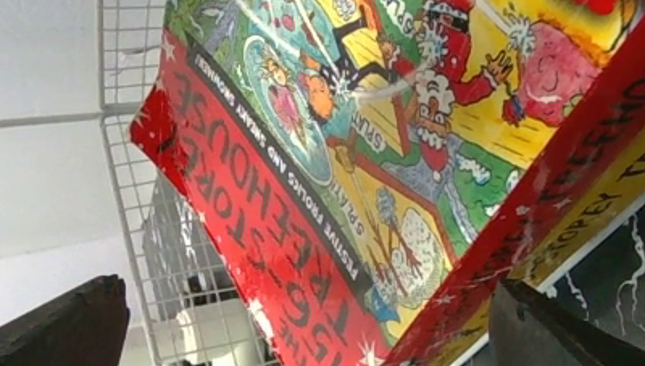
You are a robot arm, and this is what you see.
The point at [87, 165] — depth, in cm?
69 cm.
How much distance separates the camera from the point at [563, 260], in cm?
16 cm.
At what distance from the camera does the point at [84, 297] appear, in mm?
126 mm.
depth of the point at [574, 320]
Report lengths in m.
0.11 m.
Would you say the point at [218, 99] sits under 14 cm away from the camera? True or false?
False.
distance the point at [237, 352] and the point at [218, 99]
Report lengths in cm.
25 cm.
